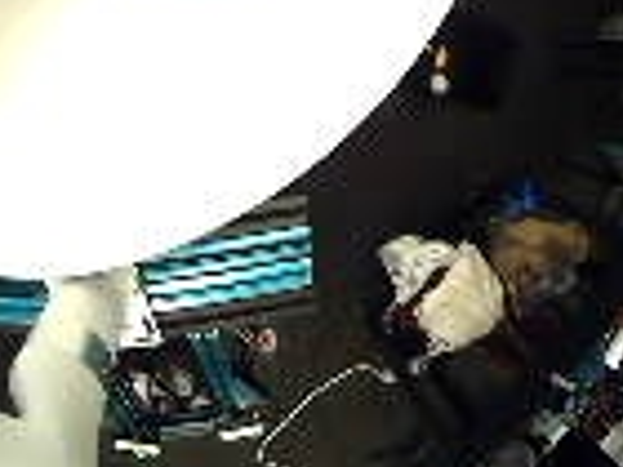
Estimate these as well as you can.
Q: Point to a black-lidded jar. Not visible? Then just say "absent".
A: absent
